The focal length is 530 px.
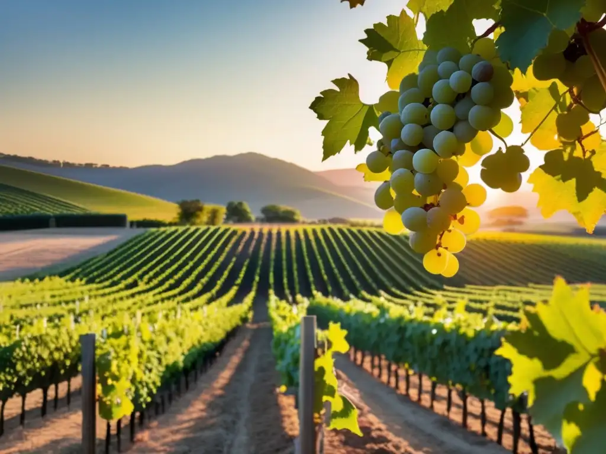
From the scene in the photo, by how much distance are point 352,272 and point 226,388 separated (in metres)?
20.2

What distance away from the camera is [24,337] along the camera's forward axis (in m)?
5.52

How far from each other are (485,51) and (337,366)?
9079mm

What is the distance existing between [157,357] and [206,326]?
3346 millimetres

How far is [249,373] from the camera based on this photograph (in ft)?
27.2

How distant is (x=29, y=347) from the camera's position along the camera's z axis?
547 cm

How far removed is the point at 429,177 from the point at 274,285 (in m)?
25.9

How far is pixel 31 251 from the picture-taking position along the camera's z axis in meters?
12.2

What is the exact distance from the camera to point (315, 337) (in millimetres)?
2547

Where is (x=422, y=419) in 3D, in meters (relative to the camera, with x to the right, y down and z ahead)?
(1.26, 2.03, 5.53)

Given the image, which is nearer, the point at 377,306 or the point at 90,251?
the point at 377,306

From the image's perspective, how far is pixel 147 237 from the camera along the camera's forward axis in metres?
22.7

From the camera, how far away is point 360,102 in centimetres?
55

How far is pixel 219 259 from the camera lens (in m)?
27.1

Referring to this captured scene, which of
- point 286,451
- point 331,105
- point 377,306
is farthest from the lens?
point 377,306

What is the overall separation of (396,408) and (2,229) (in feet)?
28.5

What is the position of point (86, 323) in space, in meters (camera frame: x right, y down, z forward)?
(-3.03, 1.34, 7.34)

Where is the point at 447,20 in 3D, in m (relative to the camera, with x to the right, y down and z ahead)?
(0.12, -0.16, 0.42)

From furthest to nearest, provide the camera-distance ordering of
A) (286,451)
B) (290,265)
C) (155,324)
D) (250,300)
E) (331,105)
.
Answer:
(290,265)
(250,300)
(155,324)
(286,451)
(331,105)

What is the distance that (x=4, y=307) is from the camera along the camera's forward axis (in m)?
11.1

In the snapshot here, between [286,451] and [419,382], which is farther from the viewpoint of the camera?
[419,382]

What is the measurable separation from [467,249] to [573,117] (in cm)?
2977

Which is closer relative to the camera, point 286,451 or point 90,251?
point 286,451
